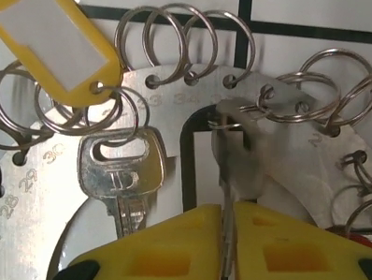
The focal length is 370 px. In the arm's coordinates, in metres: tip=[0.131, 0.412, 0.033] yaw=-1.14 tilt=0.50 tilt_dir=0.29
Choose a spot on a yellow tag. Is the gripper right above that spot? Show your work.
Yellow tag: pixel (48, 36)
Going straight down, the gripper lands at: (224, 206)
Error right in the image ≈ -0.050 m
Error up in the image ≈ 0.051 m
Image right, in the arm's axes = (cos(yaw), sin(yaw)) = (cos(-1.14), sin(-1.14)) = (0.418, -0.909)
Image up, in the arm's axes = (-sin(yaw), cos(yaw)) = (0.909, 0.418)
Move = error right × image right + error up × image up = -0.050 × (0.418, -0.909) + 0.051 × (0.909, 0.418) = (0.025, 0.067) m
Target = tip + move = (0.131, 0.412) + (0.025, 0.067) = (0.156, 0.479) m
Length of the move = √(0.025² + 0.067²) = 0.072 m
Lined up (within 0.02 m)? 0.072 ≥ 0.02, so no
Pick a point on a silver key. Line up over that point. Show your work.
Silver key: pixel (122, 172)
Going straight down, the gripper lands at: (224, 206)
Error right in the image ≈ -0.030 m
Error up in the image ≈ 0.011 m
Image right, in the arm's axes = (cos(yaw), sin(yaw)) = (cos(-1.14), sin(-1.14)) = (0.418, -0.909)
Image up, in the arm's axes = (-sin(yaw), cos(yaw)) = (0.909, 0.418)
Move = error right × image right + error up × image up = -0.030 × (0.418, -0.909) + 0.011 × (0.909, 0.418) = (-0.003, 0.032) m
Target = tip + move = (0.131, 0.412) + (-0.003, 0.032) = (0.128, 0.444) m
Length of the move = √((-0.003)² + 0.032²) = 0.032 m
Lined up before moving (within 0.02 m)? 0.032 ≥ 0.02, so no
